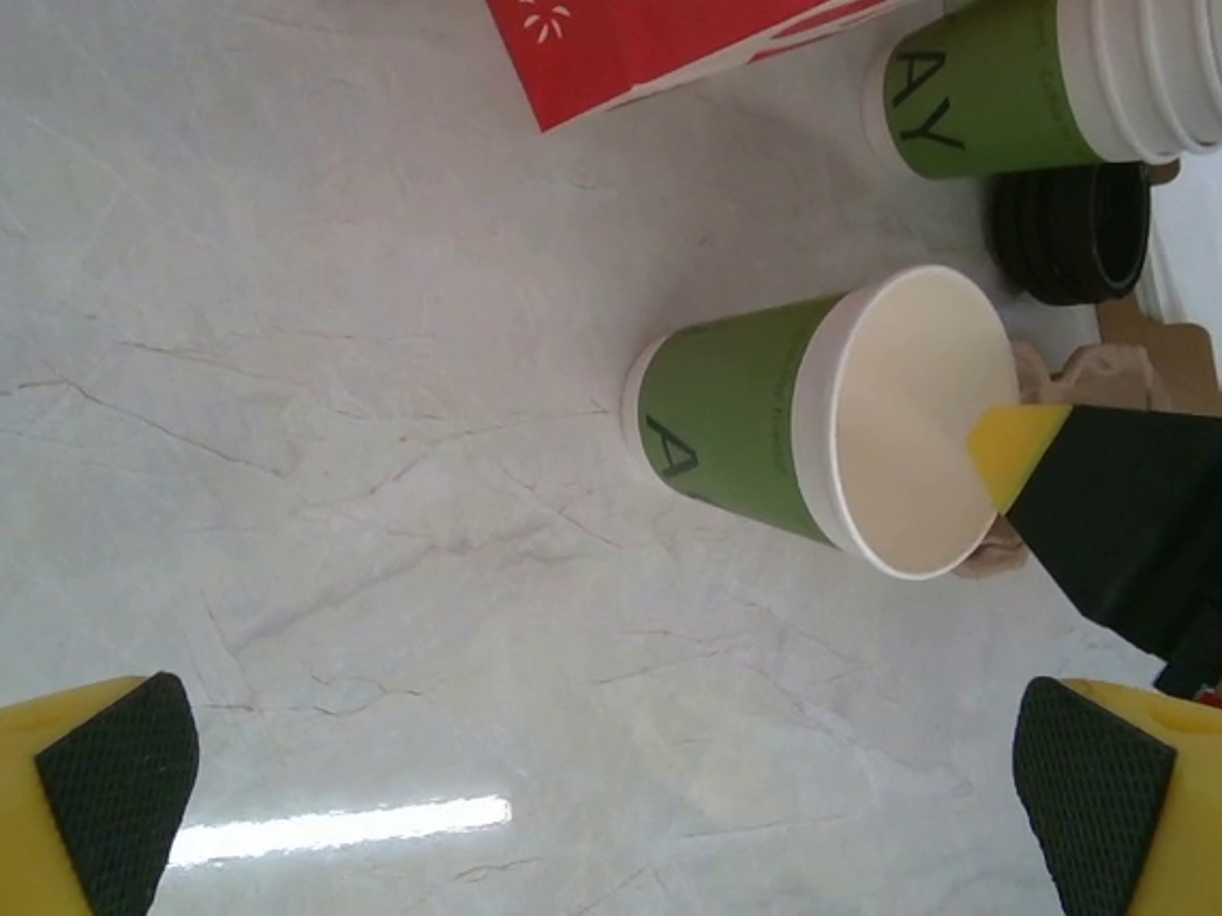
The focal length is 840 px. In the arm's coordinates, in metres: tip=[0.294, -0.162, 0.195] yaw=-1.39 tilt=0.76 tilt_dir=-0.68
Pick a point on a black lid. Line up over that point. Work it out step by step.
Black lid: pixel (1073, 232)
Spot straight below the gripper: (232, 538)
Error right in the image ~ 0.363 m
Error up in the image ~ 0.120 m
Image right, in the arm's axes = (cos(yaw), sin(yaw)) = (cos(-1.39), sin(-1.39)) = (0.180, -0.984)
Image up, in the arm's axes = (-sin(yaw), cos(yaw)) = (0.984, 0.180)
Move = error right * image right + error up * image up = 0.363 * (0.180, -0.984) + 0.120 * (0.984, 0.180) = (0.183, -0.336) m
Goal = tip + move = (0.294, -0.162) + (0.183, -0.336) = (0.477, -0.498) m
Length of the move = sqrt(0.183**2 + (-0.336)**2) = 0.383 m
Lined up already (within 0.02 m)? 0.383 >= 0.02, so no
